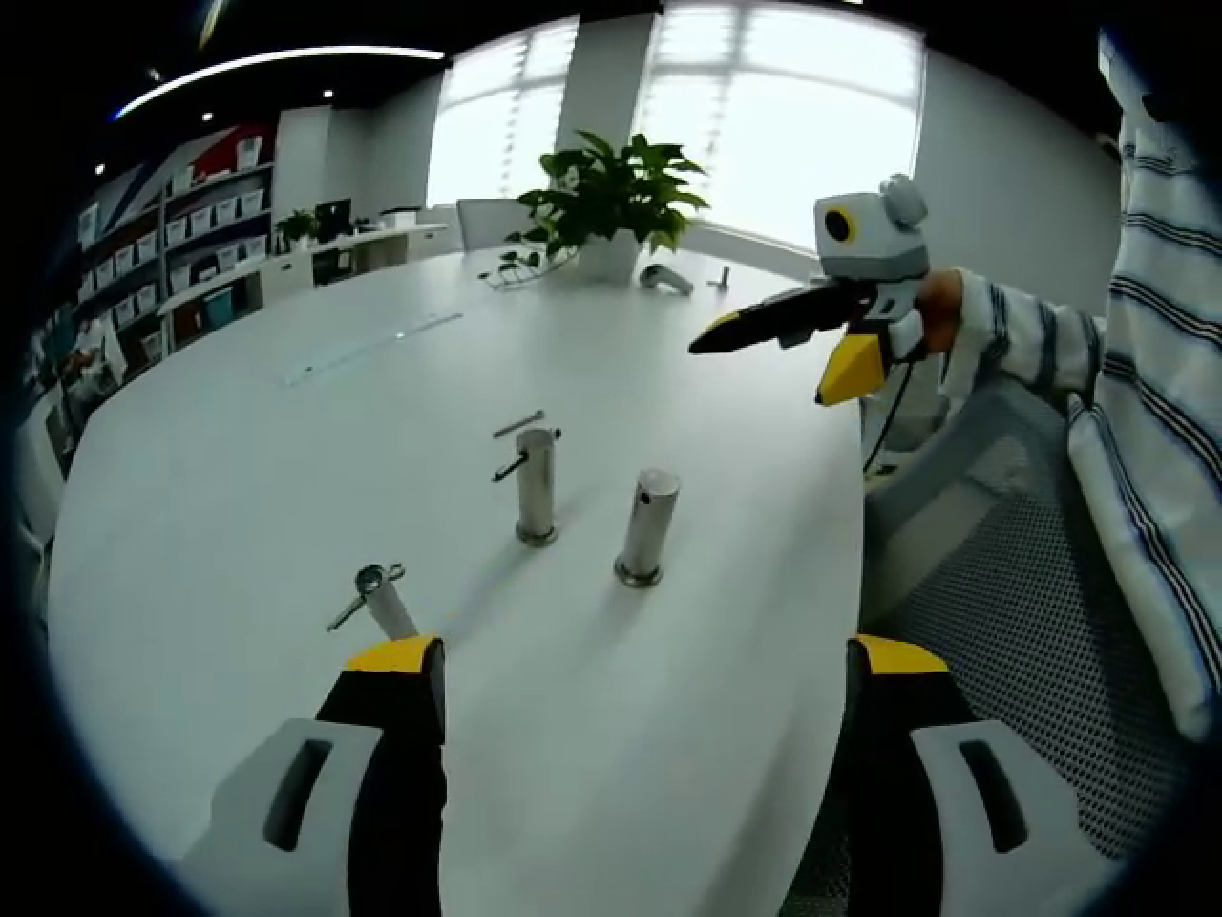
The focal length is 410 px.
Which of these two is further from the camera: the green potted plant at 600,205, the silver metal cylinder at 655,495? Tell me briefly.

I think the green potted plant.

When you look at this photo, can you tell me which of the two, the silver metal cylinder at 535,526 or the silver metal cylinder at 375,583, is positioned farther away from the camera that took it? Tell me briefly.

That would be the silver metal cylinder at 535,526.

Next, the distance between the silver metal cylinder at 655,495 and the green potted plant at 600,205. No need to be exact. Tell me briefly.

My estimate is 779 millimeters.

